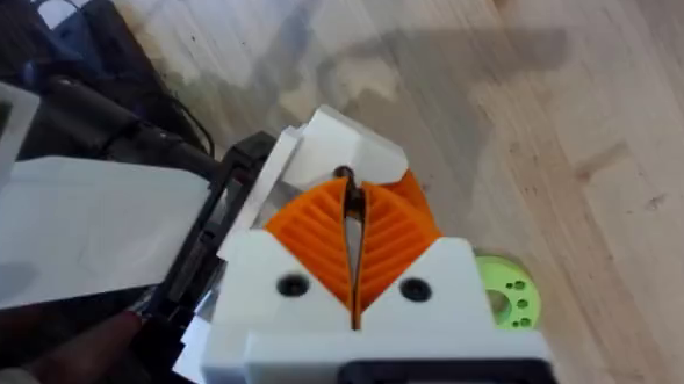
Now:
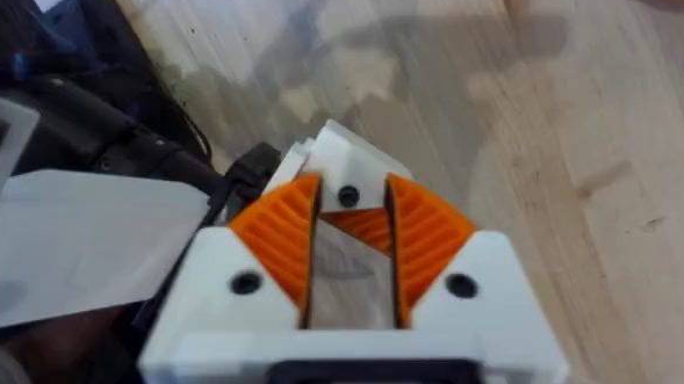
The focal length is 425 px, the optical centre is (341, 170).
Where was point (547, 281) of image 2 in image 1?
[553, 266]
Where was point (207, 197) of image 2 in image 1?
[207, 182]
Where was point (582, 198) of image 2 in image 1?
[581, 181]
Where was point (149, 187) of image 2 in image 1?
[154, 170]
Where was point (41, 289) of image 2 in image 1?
[55, 265]
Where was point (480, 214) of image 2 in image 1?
[481, 201]
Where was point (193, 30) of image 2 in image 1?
[193, 38]
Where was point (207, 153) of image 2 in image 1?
[211, 156]
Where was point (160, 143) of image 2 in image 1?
[163, 136]
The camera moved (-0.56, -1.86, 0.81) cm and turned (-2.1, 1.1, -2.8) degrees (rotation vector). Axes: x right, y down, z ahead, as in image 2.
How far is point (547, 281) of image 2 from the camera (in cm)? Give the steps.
Same point in image 1: (553, 266)
Lens distortion: small
With the camera's turn undone = (553, 266) rotated by (2.1, -1.1, 2.8) degrees = (537, 259)
Shift in y = 259 - 281 = -22 px
Pixels from centre = 259 - 170 = 89 px
Depth = (focal length · move down - pixels from centre · move ahead) / shift = (425 · (-1.86) - 89 · 0.81) / (-22) = (-790.5 - 72.09) / (-22) = -862.59 / (-22) = 39.2 cm
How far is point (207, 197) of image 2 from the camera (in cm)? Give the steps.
Same point in image 1: (207, 182)
Lens distortion: small
With the camera's turn undone = (207, 182) rotated by (2.1, -1.1, 2.8) degrees = (198, 160)
Shift in y = 160 - 197 = -37 px
Pixels from centre = 160 - 170 = -10 px
Depth = (focal length · move down - pixels from centre · move ahead) / shift = (425 · (-1.86) - (-10) · 0.81) / (-37) = (-790.5 - (-8.1)) / (-37) = -782.4 / (-37) = 21.1 cm
